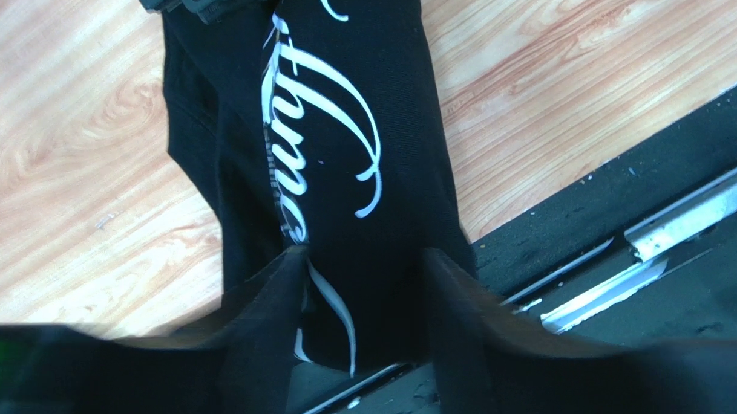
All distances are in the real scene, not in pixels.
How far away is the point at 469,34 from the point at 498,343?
0.171 meters

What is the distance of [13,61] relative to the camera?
23.1cm

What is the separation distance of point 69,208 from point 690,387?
0.281m

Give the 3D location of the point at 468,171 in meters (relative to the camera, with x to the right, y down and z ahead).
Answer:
(0.050, -0.018, 0.198)

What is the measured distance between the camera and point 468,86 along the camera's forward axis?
0.197 meters

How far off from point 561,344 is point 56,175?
0.896 ft

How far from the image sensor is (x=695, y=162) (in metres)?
0.200

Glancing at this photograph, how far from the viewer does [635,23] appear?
0.613 feet

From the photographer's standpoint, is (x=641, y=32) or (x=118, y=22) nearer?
(x=641, y=32)

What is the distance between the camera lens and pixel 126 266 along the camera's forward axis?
223 mm

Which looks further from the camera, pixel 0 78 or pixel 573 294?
pixel 0 78

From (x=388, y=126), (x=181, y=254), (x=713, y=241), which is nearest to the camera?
(x=388, y=126)

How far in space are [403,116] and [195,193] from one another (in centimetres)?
13.2

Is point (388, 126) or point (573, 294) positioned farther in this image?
point (573, 294)

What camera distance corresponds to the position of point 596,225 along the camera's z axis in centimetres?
20.6

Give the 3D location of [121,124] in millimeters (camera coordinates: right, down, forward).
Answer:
(-141, -47, 222)

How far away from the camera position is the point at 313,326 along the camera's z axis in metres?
0.153

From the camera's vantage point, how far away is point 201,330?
2.92 inches

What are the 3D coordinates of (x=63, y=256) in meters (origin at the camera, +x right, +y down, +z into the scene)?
(-0.180, 0.029, 0.228)

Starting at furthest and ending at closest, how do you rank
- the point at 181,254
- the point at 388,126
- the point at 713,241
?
the point at 181,254
the point at 713,241
the point at 388,126

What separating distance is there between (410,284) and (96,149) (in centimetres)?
19.8

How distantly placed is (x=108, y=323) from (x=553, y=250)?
0.254m

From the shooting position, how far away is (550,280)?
20.2 cm
